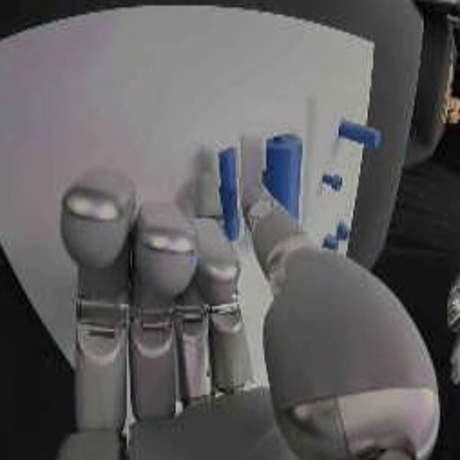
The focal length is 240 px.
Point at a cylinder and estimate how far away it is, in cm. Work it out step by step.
Location: (287, 172)
Edge pixels: (264, 174), (301, 176)
Size in pixels = sqrt((301 - 264)**2 + (176 - 174)**2) = 37 px
True size ~ 2.5 cm
Depth = focal length * true size / size in pixels = 240 * 2.5 / 37 = 16.2 cm
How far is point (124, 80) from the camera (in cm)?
9.2
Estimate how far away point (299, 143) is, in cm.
15.3
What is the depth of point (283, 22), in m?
0.145
